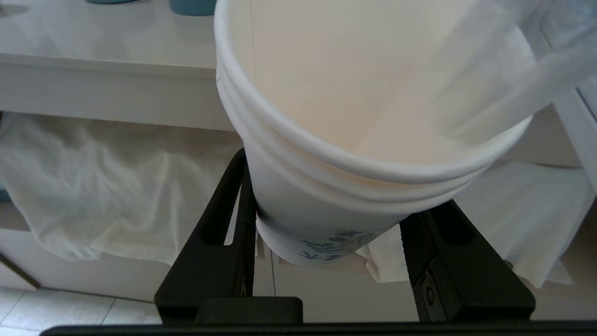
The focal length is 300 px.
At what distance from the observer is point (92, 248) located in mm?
760

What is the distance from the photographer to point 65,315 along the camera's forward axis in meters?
1.005

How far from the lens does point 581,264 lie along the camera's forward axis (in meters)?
0.747

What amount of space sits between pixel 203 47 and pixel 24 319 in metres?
1.189

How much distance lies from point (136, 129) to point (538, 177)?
0.878m

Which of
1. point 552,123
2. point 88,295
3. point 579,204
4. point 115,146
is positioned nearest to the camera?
point 552,123

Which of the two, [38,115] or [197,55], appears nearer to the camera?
[197,55]

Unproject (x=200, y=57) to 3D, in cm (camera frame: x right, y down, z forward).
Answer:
(-13.3, -14.6, 40.3)

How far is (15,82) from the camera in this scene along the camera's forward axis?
442 mm

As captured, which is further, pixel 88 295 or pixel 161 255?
pixel 88 295

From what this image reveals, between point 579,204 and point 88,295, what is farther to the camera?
point 88,295

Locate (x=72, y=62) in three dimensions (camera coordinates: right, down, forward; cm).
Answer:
(-30.4, -14.0, 40.1)

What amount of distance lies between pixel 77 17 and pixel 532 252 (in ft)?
3.331

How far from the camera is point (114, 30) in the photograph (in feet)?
1.534

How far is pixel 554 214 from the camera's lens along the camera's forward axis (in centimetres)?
61.3

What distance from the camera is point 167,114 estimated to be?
0.449 meters

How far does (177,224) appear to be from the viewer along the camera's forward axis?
0.721m

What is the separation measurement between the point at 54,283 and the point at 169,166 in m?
0.742

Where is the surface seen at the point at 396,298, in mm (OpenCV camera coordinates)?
(246, 337, 776)

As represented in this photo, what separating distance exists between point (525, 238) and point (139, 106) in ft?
2.652

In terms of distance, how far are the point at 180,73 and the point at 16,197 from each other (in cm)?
69.2

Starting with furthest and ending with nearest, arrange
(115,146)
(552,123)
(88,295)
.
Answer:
1. (88,295)
2. (115,146)
3. (552,123)

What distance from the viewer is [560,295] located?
2.298 feet
